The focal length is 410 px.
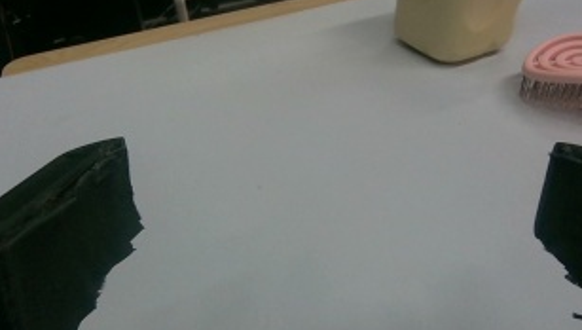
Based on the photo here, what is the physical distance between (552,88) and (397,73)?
0.371 feet

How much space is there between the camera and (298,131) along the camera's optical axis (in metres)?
0.285

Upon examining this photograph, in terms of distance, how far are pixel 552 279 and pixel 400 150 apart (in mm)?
108

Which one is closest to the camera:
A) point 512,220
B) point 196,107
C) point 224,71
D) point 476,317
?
point 476,317

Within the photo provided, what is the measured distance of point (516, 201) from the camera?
0.224 m

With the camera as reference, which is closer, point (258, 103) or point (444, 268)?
point (444, 268)

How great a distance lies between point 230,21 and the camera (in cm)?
49.9

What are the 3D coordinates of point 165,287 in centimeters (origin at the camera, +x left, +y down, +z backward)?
(5.9, 5.8, -19.9)

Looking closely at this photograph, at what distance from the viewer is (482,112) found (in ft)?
0.946

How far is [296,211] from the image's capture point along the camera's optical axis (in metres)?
0.230

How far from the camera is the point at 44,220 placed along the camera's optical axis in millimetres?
63

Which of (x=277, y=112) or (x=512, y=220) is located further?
(x=277, y=112)

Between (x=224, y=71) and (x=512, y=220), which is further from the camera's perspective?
(x=224, y=71)

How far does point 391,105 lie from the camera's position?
0.992 feet

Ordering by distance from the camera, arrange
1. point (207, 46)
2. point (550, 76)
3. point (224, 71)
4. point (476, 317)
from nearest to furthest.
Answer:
point (476, 317), point (550, 76), point (224, 71), point (207, 46)

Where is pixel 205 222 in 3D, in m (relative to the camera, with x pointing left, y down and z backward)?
(0.047, 0.031, -0.228)

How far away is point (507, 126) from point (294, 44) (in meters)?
0.205

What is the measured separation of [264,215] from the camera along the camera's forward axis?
229mm

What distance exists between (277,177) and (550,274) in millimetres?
148

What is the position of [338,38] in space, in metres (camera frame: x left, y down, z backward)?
(-0.046, -0.123, -0.395)

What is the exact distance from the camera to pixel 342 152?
10.41 inches

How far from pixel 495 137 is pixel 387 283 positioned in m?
0.137

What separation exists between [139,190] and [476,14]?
27.6 centimetres
